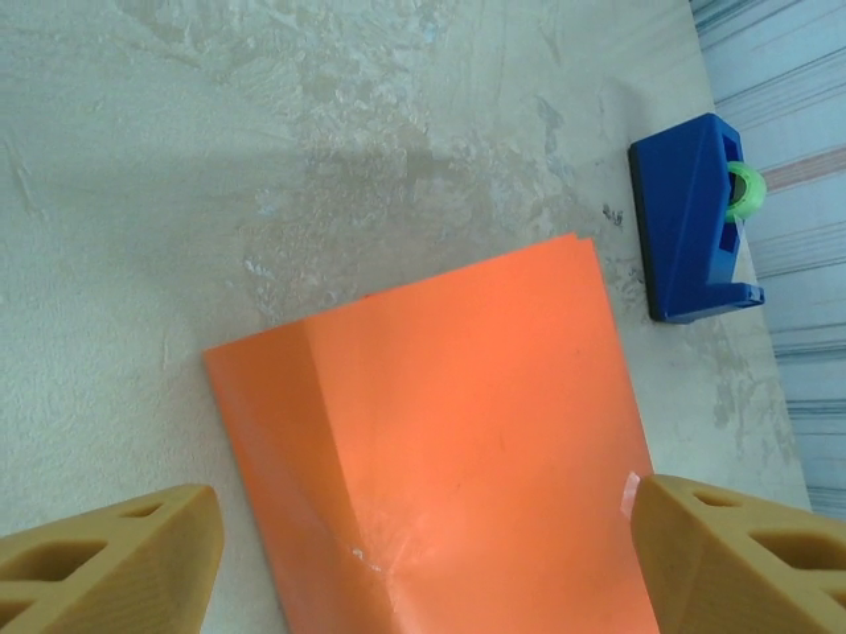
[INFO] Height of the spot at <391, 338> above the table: 2.9 inches
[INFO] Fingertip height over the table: 4.3 inches
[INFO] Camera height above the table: 7.3 inches
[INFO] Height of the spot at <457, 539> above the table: 2.8 inches
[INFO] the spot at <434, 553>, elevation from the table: 2.8 inches
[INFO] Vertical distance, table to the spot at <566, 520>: 3.0 inches
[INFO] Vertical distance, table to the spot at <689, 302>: 1.2 inches
